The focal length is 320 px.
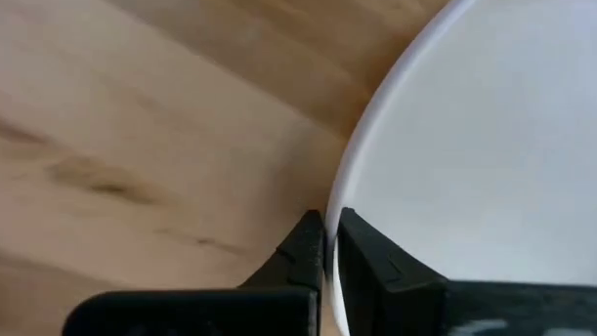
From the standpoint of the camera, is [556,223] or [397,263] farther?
[556,223]

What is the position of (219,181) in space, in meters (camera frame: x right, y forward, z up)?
(-0.027, 0.107, -0.004)

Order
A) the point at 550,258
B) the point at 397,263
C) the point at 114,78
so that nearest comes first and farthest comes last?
the point at 397,263, the point at 114,78, the point at 550,258

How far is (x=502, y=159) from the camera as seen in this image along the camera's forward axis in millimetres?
112

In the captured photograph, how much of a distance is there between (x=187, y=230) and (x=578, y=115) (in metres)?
0.14

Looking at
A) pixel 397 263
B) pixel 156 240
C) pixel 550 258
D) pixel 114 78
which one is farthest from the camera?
pixel 550 258

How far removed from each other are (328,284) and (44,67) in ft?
0.34

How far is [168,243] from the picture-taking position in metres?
0.12

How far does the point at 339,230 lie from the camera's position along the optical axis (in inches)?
3.55

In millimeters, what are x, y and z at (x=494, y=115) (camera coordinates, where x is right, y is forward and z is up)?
(65, 105, 17)

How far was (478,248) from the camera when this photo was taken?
0.420 ft

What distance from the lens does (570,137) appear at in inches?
4.37

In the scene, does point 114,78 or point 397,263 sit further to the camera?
point 114,78

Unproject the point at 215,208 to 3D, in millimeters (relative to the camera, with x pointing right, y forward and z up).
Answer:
(-29, 111, -14)

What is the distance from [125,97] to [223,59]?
0.101 ft

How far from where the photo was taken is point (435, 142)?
4.16 inches

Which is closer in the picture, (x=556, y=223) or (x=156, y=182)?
(x=156, y=182)

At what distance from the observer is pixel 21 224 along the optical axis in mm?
105

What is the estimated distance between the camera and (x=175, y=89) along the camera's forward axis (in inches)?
3.65

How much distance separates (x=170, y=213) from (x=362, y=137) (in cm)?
7.0

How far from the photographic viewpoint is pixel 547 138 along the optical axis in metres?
0.11

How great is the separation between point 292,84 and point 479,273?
11.1 cm

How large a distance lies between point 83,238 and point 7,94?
51 mm
